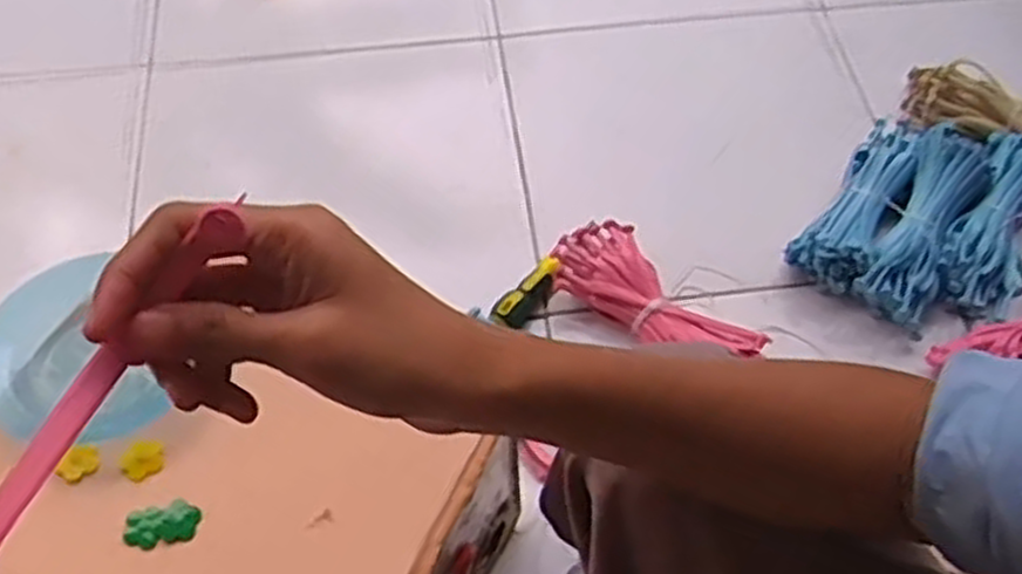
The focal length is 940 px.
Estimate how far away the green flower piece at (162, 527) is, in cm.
52.4
